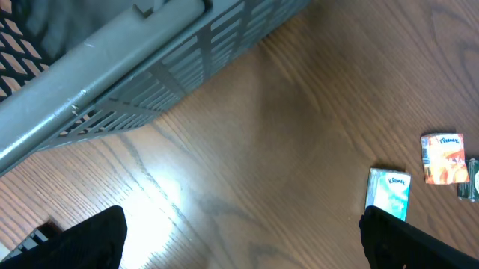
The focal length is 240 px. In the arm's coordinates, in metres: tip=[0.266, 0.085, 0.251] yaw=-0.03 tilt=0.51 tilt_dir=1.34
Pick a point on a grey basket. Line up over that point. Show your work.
Grey basket: pixel (107, 88)
Where the gripper would land: (220, 165)
Error right in the picture ≈ -0.064 m
Error up in the picture ≈ 0.057 m
Picture right, in the arm's axes = (cos(yaw), sin(yaw)) = (cos(-0.03), sin(-0.03)) = (1.000, -0.030)
Picture up, in the arm's axes = (-sin(yaw), cos(yaw)) = (0.030, 1.000)
Move = error right * picture right + error up * picture up = -0.064 * (1.000, -0.030) + 0.057 * (0.030, 1.000) = (-0.062, 0.059) m
Goal = tip + move = (0.266, 0.085) + (-0.062, 0.059) = (0.204, 0.144) m
Distance to move = sqrt((-0.062)^2 + 0.059^2) = 0.086 m
Lined up to begin with (within 0.02 m)? 0.086 >= 0.02, so no
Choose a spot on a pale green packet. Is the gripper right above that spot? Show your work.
Pale green packet: pixel (390, 182)
Where the gripper would land: (220, 165)
Error right in the picture ≈ 0.241 m
Error up in the picture ≈ -0.021 m
Picture right, in the arm's axes = (cos(yaw), sin(yaw)) = (cos(-0.03), sin(-0.03)) = (1.000, -0.030)
Picture up, in the arm's axes = (-sin(yaw), cos(yaw)) = (0.030, 1.000)
Move = error right * picture right + error up * picture up = 0.241 * (1.000, -0.030) + (-0.021) * (0.030, 1.000) = (0.240, -0.028) m
Goal = tip + move = (0.266, 0.085) + (0.240, -0.028) = (0.506, 0.057) m
Distance to move = sqrt(0.240^2 + (-0.028)^2) = 0.242 m
Lined up (within 0.02 m)? 0.242 >= 0.02, so no
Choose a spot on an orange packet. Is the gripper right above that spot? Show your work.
Orange packet: pixel (443, 145)
Where the gripper would land: (220, 165)
Error right in the picture ≈ 0.326 m
Error up in the picture ≈ 0.034 m
Picture right, in the arm's axes = (cos(yaw), sin(yaw)) = (cos(-0.03), sin(-0.03)) = (1.000, -0.030)
Picture up, in the arm's axes = (-sin(yaw), cos(yaw)) = (0.030, 1.000)
Move = error right * picture right + error up * picture up = 0.326 * (1.000, -0.030) + 0.034 * (0.030, 1.000) = (0.327, 0.024) m
Goal = tip + move = (0.266, 0.085) + (0.327, 0.024) = (0.593, 0.109) m
Distance to move = sqrt(0.327^2 + 0.024^2) = 0.328 m
Lined up (within 0.02 m)? 0.328 >= 0.02, so no
